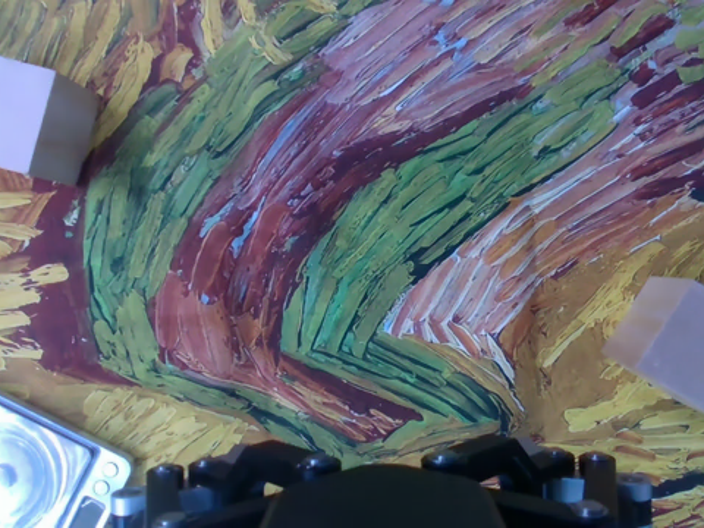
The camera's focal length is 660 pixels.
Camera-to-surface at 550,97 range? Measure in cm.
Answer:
41.8 cm
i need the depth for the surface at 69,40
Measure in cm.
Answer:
43.1 cm
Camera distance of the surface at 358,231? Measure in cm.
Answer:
42.5 cm
